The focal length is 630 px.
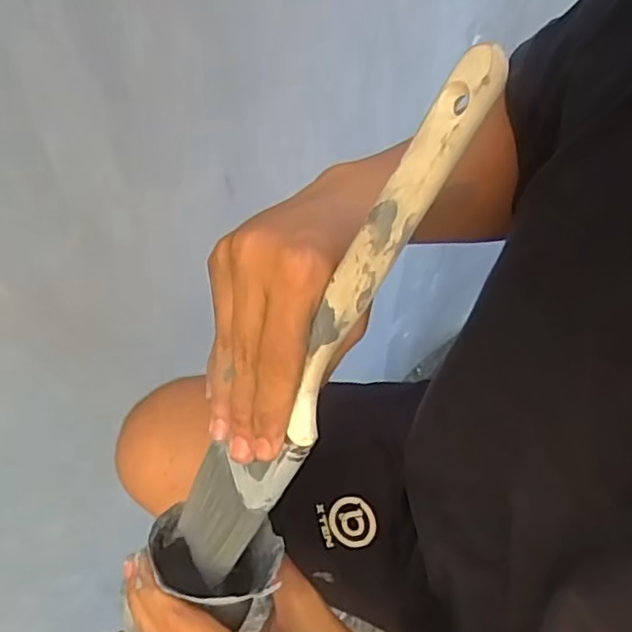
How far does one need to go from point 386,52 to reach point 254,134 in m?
0.278

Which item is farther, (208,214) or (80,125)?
(208,214)

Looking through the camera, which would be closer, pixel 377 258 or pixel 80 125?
pixel 377 258

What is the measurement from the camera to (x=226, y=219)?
0.895 metres

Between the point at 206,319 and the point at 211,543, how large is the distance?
27.33 inches

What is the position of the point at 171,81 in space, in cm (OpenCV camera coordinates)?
(-16.0, -25.8, 69.4)

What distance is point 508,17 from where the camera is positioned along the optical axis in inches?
45.96

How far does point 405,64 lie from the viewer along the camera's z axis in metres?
1.019

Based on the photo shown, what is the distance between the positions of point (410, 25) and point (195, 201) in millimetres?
443

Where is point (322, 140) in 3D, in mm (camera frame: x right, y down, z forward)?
(9, -265, 952)

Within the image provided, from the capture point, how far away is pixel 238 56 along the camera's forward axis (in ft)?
2.412

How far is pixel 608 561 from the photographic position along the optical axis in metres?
0.278

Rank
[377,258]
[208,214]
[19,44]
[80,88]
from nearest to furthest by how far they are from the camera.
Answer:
1. [377,258]
2. [19,44]
3. [80,88]
4. [208,214]

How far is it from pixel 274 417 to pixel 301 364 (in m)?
0.027

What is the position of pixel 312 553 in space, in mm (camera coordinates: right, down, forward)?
(-3, 202, 536)

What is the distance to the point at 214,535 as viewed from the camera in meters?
0.326

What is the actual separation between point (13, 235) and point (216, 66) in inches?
11.54

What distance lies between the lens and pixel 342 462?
531 millimetres

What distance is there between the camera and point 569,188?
0.985ft

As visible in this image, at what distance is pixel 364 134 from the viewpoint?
103.2cm

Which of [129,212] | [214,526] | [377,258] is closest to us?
[377,258]

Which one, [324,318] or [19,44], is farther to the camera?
[19,44]

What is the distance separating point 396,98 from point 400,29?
0.116m
